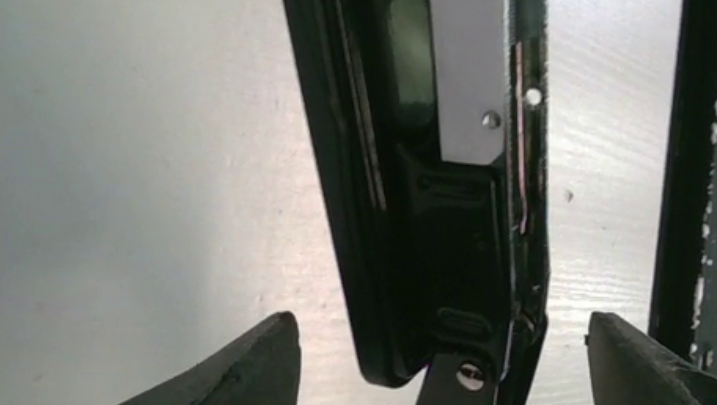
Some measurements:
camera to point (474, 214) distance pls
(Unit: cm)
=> around 11.2 centimeters
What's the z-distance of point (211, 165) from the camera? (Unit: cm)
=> around 19.5 centimeters
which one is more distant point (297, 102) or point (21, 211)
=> point (297, 102)
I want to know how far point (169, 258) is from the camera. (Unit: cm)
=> around 18.9 centimeters
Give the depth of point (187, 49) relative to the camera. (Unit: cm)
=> around 19.2 centimeters
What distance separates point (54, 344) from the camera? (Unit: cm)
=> around 17.4 centimeters
